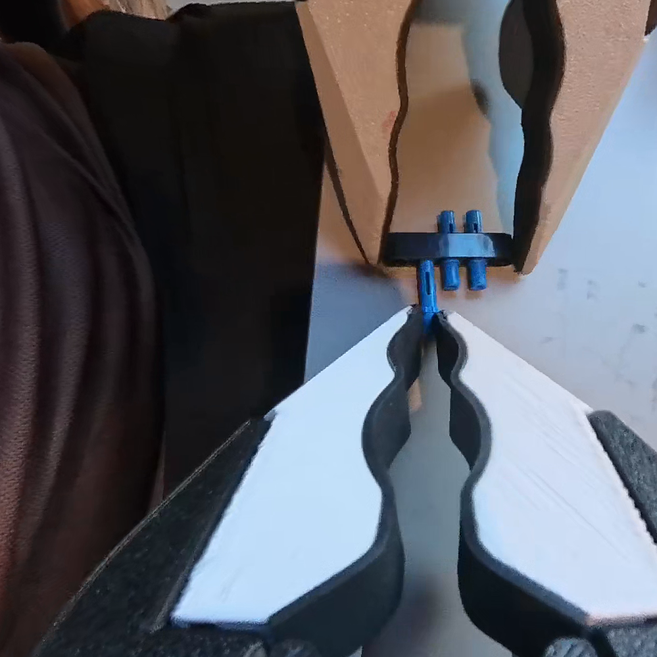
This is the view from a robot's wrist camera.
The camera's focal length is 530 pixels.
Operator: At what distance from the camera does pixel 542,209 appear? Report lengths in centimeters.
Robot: Approximately 13.6 centimeters.
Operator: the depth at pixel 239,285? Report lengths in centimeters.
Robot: Looks like 25.1 centimeters.
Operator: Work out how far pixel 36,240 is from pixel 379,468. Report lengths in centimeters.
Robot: That's roughly 14.3 centimeters.
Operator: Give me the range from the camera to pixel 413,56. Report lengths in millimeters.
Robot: Around 181 millimeters.
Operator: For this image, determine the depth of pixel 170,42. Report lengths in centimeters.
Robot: It's 30.2 centimeters away.
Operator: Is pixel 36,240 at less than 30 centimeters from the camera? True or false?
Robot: True
